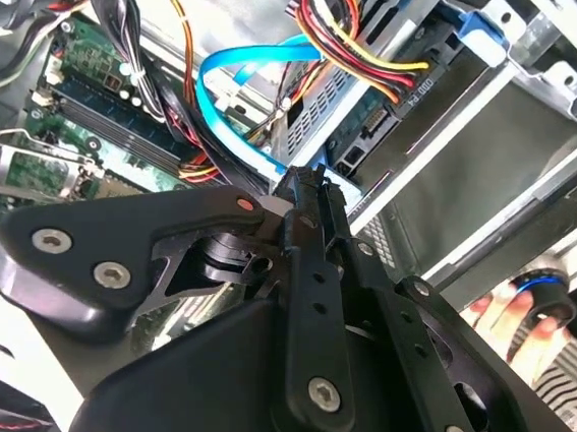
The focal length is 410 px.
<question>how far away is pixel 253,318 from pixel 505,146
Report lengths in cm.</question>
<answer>approximately 19.1 cm</answer>
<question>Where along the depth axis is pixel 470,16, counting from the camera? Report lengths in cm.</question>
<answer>approximately 13.7 cm</answer>
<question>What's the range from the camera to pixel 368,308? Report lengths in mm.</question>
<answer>approximately 98 mm</answer>
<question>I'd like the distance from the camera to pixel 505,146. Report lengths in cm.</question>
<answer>approximately 21.5 cm</answer>
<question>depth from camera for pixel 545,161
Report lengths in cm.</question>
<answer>approximately 18.7 cm</answer>
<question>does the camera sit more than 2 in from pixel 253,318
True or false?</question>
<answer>true</answer>
